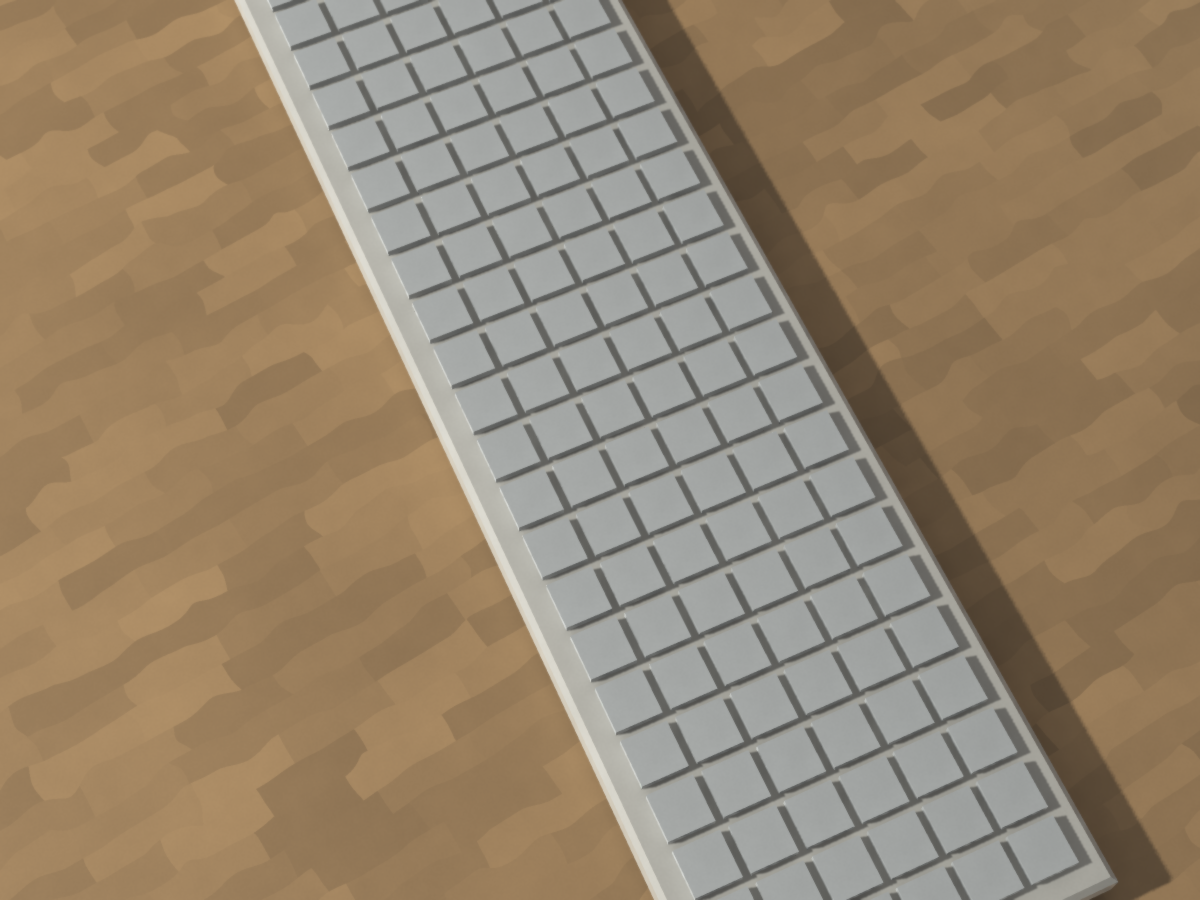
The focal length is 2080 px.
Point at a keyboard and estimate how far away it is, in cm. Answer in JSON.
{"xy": [667, 464], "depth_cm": 68.7}
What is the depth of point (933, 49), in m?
0.780
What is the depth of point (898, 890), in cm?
62.8
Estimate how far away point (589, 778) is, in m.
0.659
